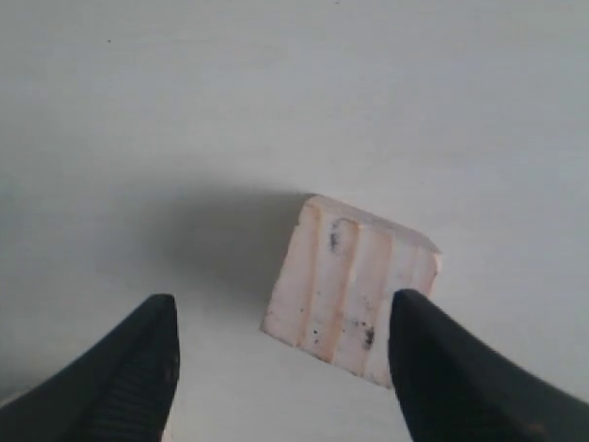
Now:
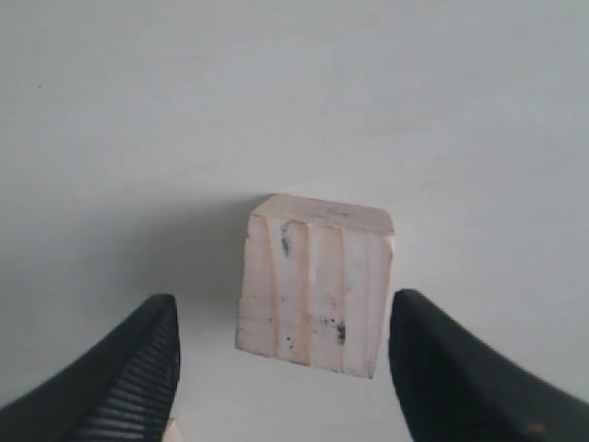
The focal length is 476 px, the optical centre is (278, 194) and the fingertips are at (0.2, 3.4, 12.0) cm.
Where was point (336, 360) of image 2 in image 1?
[358, 363]
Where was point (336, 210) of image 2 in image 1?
[382, 222]
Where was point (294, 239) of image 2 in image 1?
[342, 237]
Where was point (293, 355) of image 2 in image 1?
[316, 349]
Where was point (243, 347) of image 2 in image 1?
[268, 331]
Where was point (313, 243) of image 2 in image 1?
[361, 245]
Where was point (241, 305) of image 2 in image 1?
[275, 290]
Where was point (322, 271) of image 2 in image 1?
[363, 274]
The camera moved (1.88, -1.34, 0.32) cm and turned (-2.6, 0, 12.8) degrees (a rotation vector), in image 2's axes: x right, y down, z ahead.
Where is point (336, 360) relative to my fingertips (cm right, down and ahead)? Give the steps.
In image 1: (358, 363)
Lens distortion: small
Corrected for the turn = (358, 363) rotated by (2.6, 0, -12.8) degrees = (389, 318)
Shift in x = 389 - 336 = 53 px
Pixels from centre = 389 - 278 = 111 px
Depth = (focal length * move right - pixels from centre * move ahead) / shift = (476 * 1.88 - 111 * 0.32) / 53 = (894.88 - 35.52) / 53 = 859.36 / 53 = 16.2 cm
Right of the camera = (x - centre x) * depth / focal length = (336 - 278) * 16.2 / 476 = 2.0 cm
Down from the camera = (y - centre y) * depth / focal length = (360 - 194) * 16.2 / 476 = 5.6 cm
From the fingertips = (right, down, depth) - fingertips = (2.0, 5.6, 16.2) - (0.2, 3.4, 12.0) = (1.8, 2.2, 4.2) cm
Is that point where the fingertips would close? no
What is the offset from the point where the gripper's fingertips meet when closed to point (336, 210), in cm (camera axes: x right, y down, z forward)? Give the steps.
In image 1: (382, 222)
Lens distortion: small
Corrected for the turn = (382, 222) rotated by (2.6, 0, -12.8) degrees = (383, 177)
Shift in x = 383 - 336 = 47 px
Pixels from centre = 383 - 278 = 105 px
Depth = (focal length * move right - pixels from centre * move ahead) / shift = (476 * 1.88 - 105 * 0.32) / 47 = (894.88 - 33.6) / 47 = 861.28 / 47 = 18.3 cm
Right of the camera = (x - centre x) * depth / focal length = (336 - 278) * 18.3 / 476 = 2.2 cm
Down from the camera = (y - centre y) * depth / focal length = (210 - 194) * 18.3 / 476 = 0.6 cm
From the fingertips = (right, down, depth) - fingertips = (2.2, 0.6, 18.3) - (0.2, 3.4, 12.0) = (2.0, -2.8, 6.3) cm
Is that point where the fingertips would close? no
